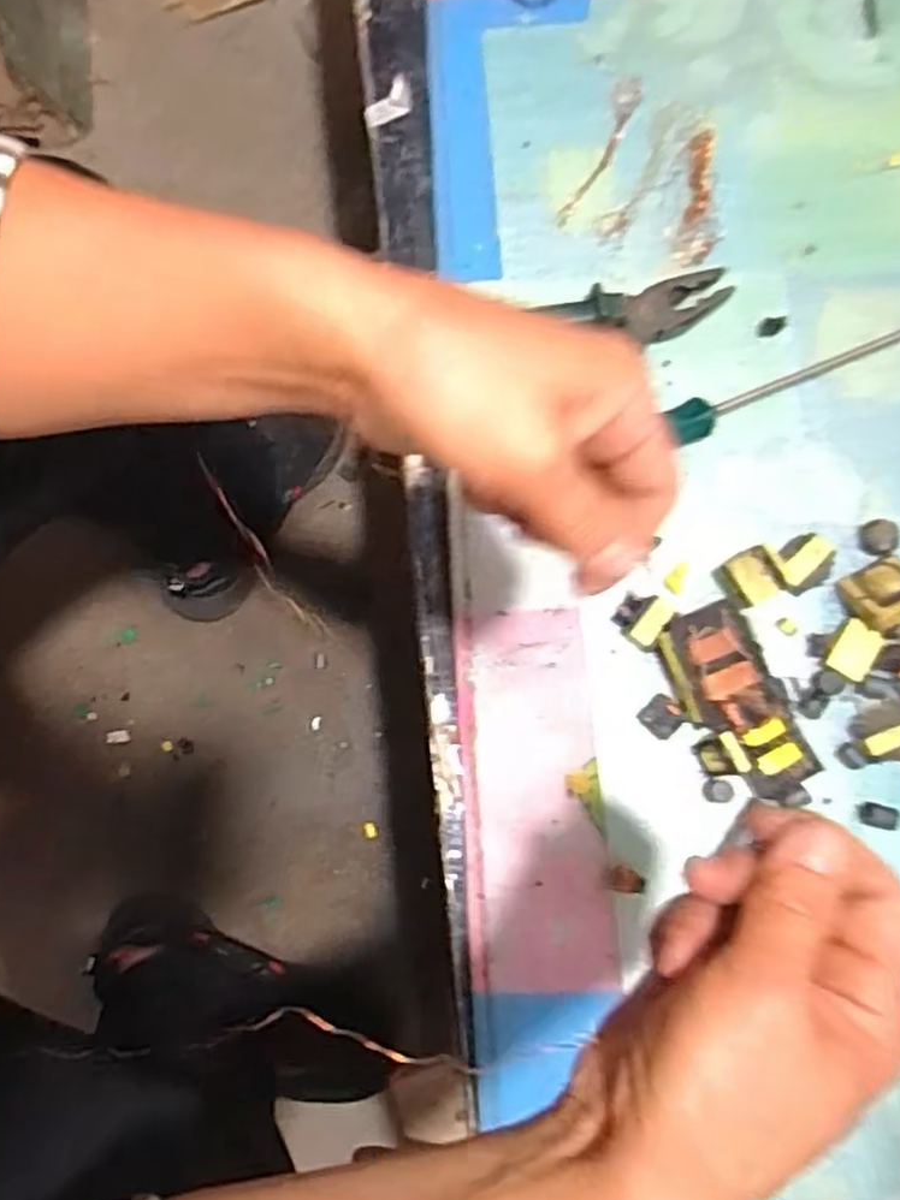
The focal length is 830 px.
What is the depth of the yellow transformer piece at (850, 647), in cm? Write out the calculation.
Edge pixels: (873, 628), (840, 679)
Physical size ≈ 3.3 cm
Apparent size = sqrt((873 - 840)^2 + (679 - 628)^2) = 61 px
Depth = focal length * physical size / apparent size = 830 * 3.3 / 61 = 44.9 cm
